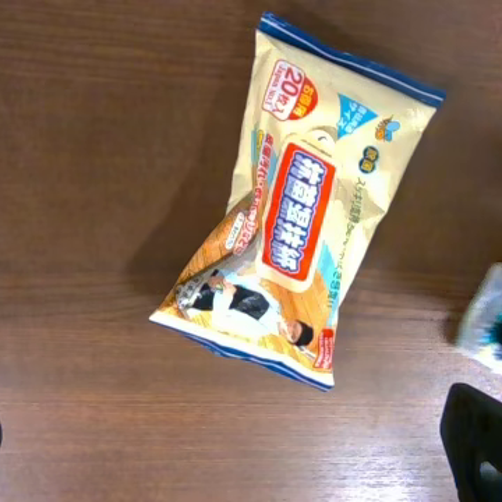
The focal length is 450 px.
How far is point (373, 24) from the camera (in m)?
0.325
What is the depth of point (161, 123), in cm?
31.9
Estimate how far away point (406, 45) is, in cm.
32.8
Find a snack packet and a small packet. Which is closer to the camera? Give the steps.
Snack packet: at (339, 113), depth ≈ 30.4 cm
Small packet: at (491, 308), depth ≈ 34.3 cm
Depths: 30.4 < 34.3
Closer: snack packet
